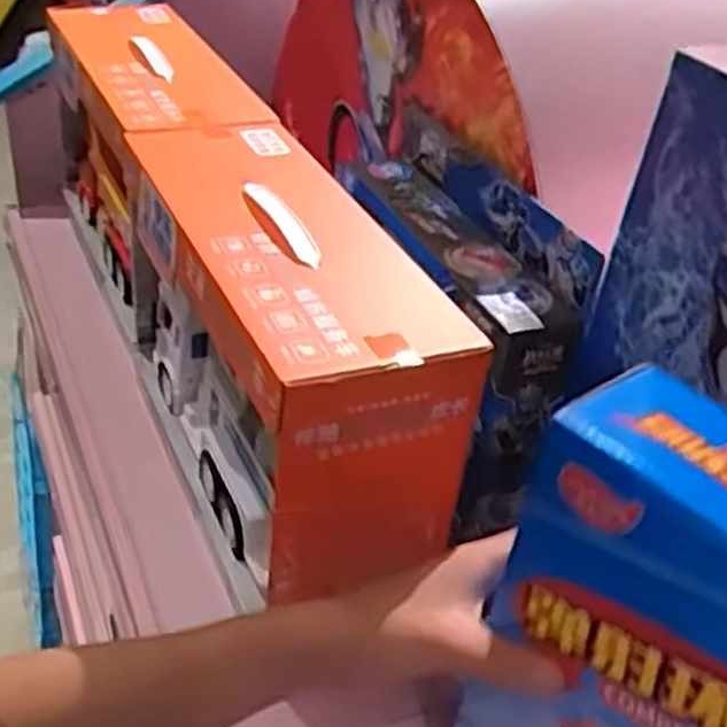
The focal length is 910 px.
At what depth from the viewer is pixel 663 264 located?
0.55 metres

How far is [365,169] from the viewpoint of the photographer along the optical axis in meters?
0.76

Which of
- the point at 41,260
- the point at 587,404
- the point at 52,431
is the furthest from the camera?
the point at 52,431

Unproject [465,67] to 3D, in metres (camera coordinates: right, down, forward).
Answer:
(0.075, -0.219, 0.683)

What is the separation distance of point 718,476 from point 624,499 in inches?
1.43

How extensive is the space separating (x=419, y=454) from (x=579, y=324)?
0.15 meters

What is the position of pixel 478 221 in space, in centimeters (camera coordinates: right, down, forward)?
(8.5, -10.6, 68.4)

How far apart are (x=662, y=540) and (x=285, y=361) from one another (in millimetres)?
206

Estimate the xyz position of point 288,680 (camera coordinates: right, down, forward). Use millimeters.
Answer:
(-39, 165, 471)

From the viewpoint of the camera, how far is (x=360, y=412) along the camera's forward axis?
1.577 feet

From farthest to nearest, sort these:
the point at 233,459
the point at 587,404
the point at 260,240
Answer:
the point at 233,459, the point at 260,240, the point at 587,404

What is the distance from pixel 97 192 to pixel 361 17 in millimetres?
315

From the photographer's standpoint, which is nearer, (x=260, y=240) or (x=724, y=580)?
(x=724, y=580)

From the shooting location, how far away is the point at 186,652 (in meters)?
0.47

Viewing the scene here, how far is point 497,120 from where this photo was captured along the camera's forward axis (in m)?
0.65

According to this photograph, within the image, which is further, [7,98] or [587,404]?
[7,98]

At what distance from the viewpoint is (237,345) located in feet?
1.65

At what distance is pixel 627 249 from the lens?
0.56 meters

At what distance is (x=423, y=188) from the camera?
72.7cm

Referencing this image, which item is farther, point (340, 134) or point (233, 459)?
point (340, 134)

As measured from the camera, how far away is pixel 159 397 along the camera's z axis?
72.8 cm

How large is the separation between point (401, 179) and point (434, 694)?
1.307 feet

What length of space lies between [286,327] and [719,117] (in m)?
0.26
